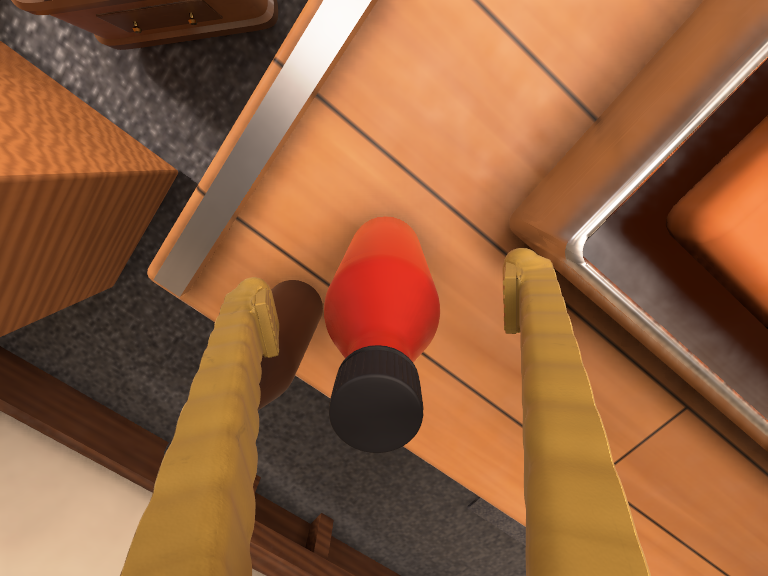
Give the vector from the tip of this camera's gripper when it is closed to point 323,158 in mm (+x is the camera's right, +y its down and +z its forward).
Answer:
(-60, -126, 115)

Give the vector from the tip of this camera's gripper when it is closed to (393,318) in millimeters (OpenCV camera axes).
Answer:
(2, 11, -62)

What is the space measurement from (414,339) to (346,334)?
1.28 inches

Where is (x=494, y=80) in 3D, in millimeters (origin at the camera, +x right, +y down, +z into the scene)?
(98, -183, 325)

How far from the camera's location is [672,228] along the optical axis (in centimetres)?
29.8

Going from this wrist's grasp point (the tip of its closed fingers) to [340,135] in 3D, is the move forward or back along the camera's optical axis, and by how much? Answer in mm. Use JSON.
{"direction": "forward", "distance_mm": 108}

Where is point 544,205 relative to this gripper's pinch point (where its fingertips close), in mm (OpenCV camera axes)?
(132, -72, 73)

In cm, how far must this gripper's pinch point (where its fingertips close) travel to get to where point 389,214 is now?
15.1

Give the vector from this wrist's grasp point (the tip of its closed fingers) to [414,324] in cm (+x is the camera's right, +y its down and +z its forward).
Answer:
(1.3, 1.5, -5.4)

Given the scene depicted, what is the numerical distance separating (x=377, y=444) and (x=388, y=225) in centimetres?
20.6

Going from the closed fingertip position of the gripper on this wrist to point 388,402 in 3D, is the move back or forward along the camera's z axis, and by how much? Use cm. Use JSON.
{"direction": "back", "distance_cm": 10.5}

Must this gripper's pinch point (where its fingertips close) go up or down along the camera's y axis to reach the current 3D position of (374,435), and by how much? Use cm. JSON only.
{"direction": "down", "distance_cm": 5.0}

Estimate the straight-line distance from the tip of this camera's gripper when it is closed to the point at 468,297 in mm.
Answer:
180

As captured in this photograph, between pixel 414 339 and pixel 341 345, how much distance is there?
0.119 feet

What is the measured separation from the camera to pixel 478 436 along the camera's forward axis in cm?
44.9

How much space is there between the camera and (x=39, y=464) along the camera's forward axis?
1281 millimetres

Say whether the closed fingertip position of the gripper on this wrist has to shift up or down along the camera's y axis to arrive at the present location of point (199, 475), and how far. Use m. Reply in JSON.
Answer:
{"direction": "down", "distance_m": 0.041}

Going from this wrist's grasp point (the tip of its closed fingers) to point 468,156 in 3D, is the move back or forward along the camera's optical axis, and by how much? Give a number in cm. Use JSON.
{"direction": "forward", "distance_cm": 11.2}

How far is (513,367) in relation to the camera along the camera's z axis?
0.418 metres

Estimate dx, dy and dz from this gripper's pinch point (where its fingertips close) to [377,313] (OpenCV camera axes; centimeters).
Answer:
(-0.5, 0.9, -6.1)
